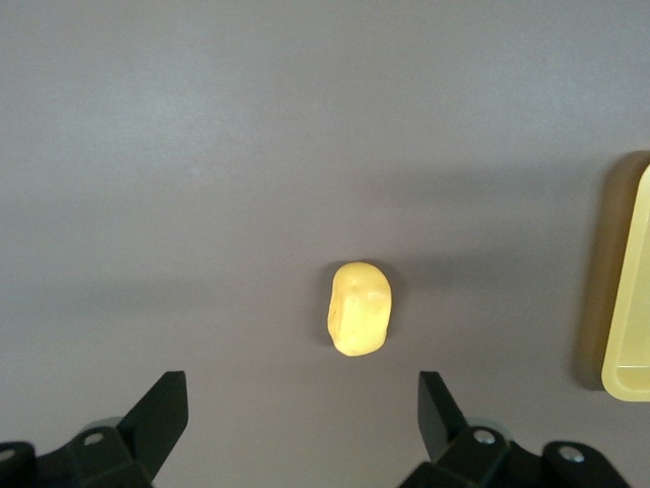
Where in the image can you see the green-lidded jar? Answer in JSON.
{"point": null}
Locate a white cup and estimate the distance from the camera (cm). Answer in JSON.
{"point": null, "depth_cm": null}
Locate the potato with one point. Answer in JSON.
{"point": [359, 308]}
